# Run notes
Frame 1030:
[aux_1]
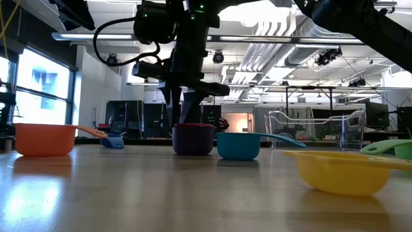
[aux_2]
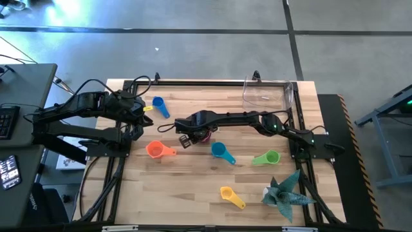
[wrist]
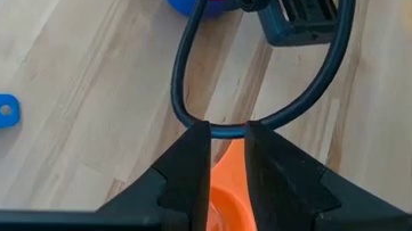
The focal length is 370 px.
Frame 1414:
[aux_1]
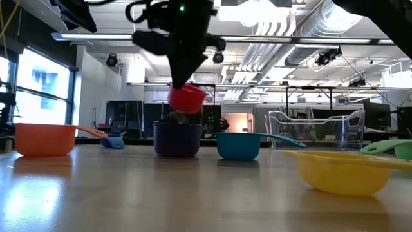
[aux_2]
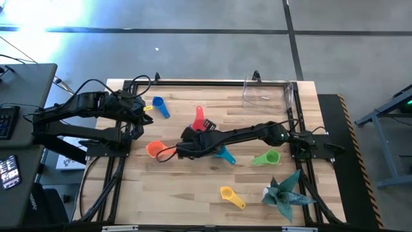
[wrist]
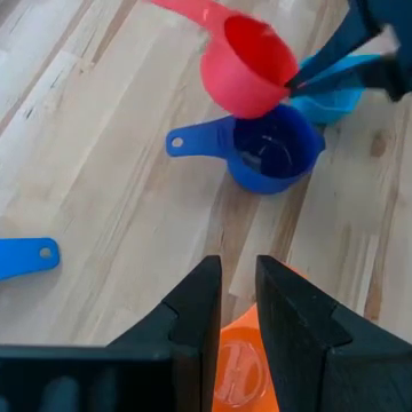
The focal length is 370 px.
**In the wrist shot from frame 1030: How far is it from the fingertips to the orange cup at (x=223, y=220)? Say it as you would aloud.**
twenty-three centimetres

